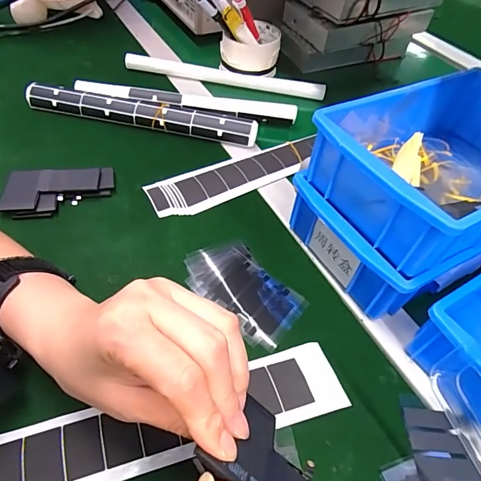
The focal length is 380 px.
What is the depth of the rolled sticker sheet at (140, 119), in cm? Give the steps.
Endpoints: (25, 93), (256, 135)
Actual size ≈ 29.3 cm
Size in the image = √((256 - 25)² + (135 - 93)²) = 235 px
Distance = focal length · actual size / size in the image = 380 · 29.3 / 235 = 47.4 cm
